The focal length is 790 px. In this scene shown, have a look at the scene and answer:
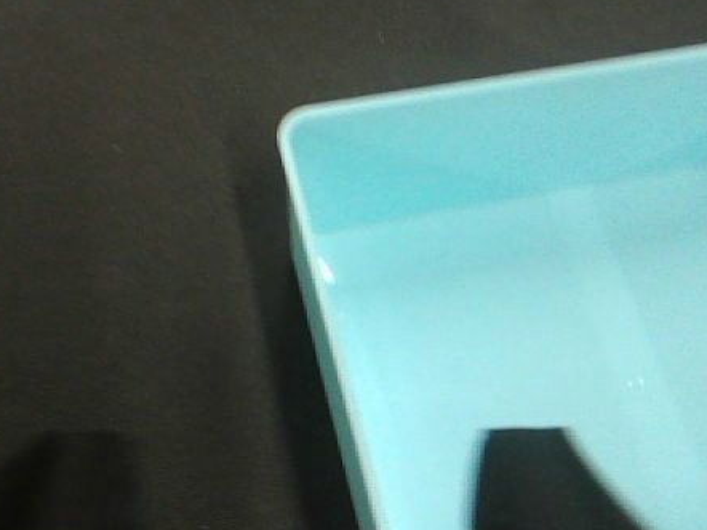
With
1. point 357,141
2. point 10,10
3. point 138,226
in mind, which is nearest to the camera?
point 357,141

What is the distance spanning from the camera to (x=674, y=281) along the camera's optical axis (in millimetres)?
424

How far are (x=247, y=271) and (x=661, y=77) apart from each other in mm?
209

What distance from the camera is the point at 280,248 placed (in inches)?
15.88

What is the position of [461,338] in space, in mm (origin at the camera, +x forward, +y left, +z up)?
(394, -53, -36)

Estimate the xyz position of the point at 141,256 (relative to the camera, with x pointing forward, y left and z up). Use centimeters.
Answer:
(39.1, 10.6, 0.4)

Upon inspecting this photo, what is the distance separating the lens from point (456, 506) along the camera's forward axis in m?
0.362

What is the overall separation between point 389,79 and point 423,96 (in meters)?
0.137

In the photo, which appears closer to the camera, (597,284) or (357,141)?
(357,141)

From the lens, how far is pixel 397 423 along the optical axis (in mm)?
373

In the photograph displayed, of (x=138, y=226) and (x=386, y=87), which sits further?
(x=386, y=87)

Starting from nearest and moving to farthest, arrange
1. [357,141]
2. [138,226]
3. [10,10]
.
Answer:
[357,141] → [138,226] → [10,10]

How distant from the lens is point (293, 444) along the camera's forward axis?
1.189 ft

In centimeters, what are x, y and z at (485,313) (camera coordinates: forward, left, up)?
(40.1, -6.5, -2.4)

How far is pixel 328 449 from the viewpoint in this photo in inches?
14.33

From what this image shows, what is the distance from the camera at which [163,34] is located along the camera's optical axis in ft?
1.479

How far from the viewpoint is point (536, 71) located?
47.2 cm

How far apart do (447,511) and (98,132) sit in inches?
10.27

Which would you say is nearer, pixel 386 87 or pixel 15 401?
pixel 15 401

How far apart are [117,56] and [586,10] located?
28.4 cm

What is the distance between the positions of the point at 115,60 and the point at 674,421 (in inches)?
13.65

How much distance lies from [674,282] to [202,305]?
242 mm

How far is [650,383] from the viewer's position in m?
0.401
